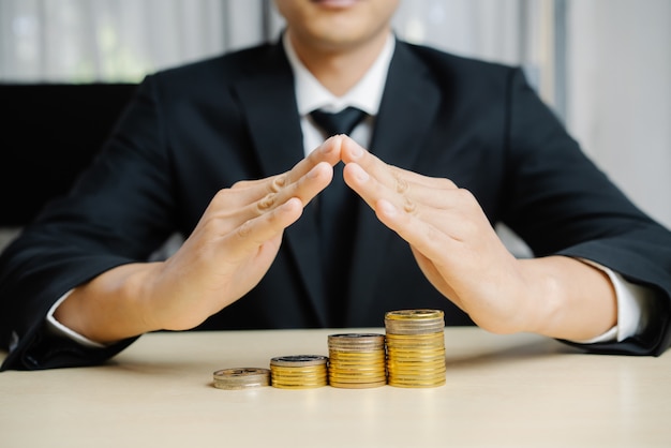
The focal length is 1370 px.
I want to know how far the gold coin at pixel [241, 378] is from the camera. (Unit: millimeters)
697 mm
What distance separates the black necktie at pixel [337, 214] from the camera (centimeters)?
98.6 cm
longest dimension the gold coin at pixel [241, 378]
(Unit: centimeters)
2.9 cm
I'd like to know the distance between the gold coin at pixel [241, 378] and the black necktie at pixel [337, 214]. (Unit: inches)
12.0 in
